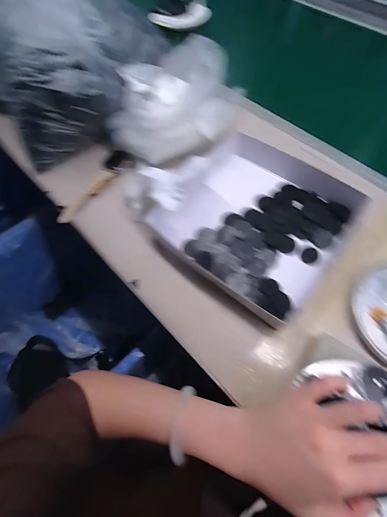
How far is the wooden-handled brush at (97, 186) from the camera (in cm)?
38.0
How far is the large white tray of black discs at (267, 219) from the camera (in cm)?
34.2
